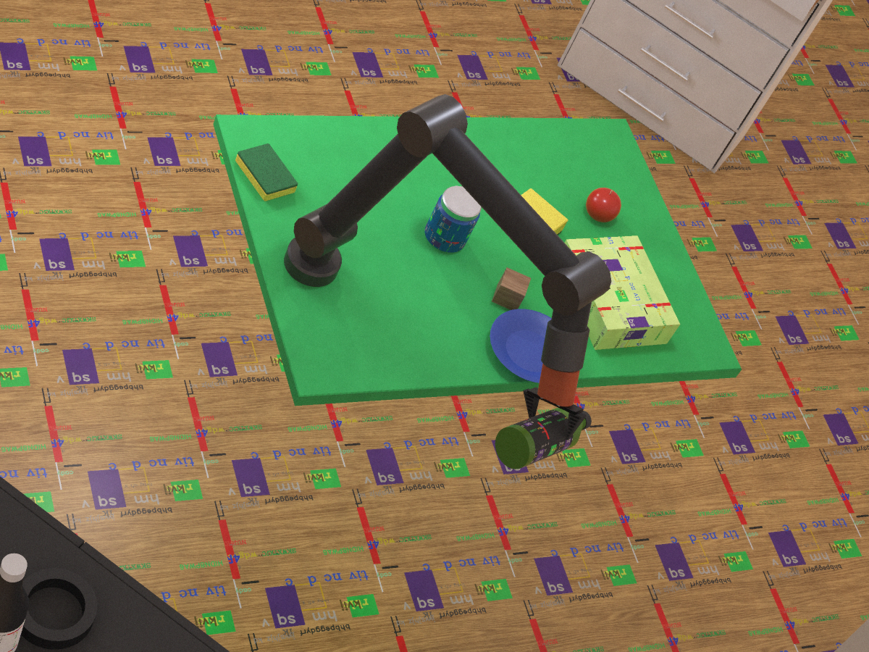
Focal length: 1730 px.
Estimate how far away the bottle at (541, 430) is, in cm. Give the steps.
Actual size: about 6.6 cm
Edge pixels: (536, 416), (551, 455)
Size in the image = sqrt((551 - 536)^2 + (455 - 416)^2) = 42 px
Depth = focal length * actual size / size in the image = 1730 * 6.6 / 42 = 271.9 cm
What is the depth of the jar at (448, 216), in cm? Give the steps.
Actual size: about 7.8 cm
Edge pixels: (434, 209), (472, 229)
Size in the image = sqrt((472 - 434)^2 + (229 - 209)^2) = 43 px
Depth = focal length * actual size / size in the image = 1730 * 7.8 / 43 = 313.8 cm
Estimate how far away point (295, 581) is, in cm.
364.5
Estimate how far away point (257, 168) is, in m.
3.107
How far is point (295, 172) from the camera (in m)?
3.166
